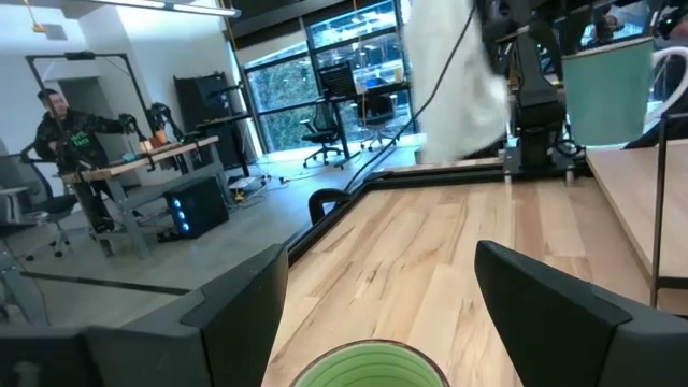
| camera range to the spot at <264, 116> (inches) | 208.6 |
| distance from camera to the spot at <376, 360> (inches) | 8.1 |
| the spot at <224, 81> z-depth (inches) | 191.8 |
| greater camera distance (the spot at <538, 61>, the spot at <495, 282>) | spot at <538, 61> |
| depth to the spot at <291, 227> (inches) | 120.7 |
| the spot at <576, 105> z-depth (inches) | 18.1 |
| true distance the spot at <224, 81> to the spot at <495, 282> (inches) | 210.9 |
